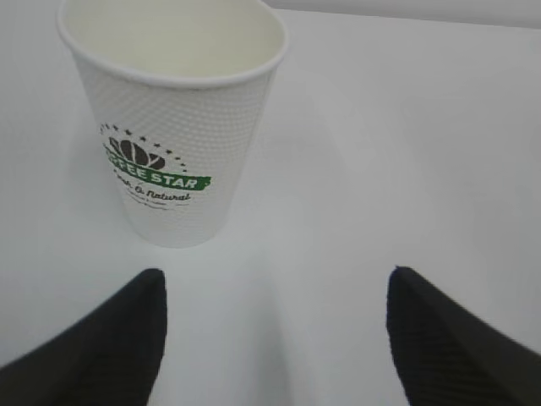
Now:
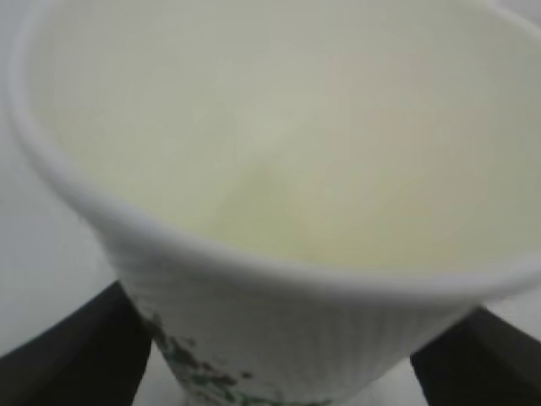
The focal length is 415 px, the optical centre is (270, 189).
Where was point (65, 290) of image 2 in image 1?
[47, 192]
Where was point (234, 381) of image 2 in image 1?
[164, 164]
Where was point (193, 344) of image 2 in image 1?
[144, 140]
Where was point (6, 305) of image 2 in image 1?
[9, 203]
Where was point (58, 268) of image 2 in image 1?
[39, 181]
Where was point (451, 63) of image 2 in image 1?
[246, 27]
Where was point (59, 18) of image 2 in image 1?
[68, 13]
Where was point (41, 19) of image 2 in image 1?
[64, 14]
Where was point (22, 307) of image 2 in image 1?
[21, 203]
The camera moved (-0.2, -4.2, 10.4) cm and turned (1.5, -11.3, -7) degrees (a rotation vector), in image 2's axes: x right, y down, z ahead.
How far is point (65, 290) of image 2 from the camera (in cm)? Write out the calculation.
Match in image 1: (47, 192)
Lens distortion: small
With the camera's turn undone = (47, 192) rotated by (-1.5, 11.3, 7) degrees = (144, 182)
Shift in y = 182 − 290 = -108 px
Pixels from centre = 182 − 189 = -7 px
Depth = (focal length × move down − pixels from centre × move ahead) ÷ shift = (415 × (-4.2) − (-7) × 10.4) ÷ (-108) = (-1743 − (-72.8)) ÷ (-108) = -1670.2 ÷ (-108) = 15.5 cm
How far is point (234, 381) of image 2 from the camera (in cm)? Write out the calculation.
Match in image 1: (164, 164)
Lens distortion: small
With the camera's turn undone = (164, 164) rotated by (-1.5, 11.3, 7) degrees = (251, 168)
Shift in y = 168 − 381 = -213 px
Pixels from centre = 168 − 189 = -21 px
Depth = (focal length × move down − pixels from centre × move ahead) ÷ shift = (415 × (-4.2) − (-21) × 10.4) ÷ (-213) = (-1743 − (-218.4)) ÷ (-213) = -1524.6 ÷ (-213) = 7.2 cm
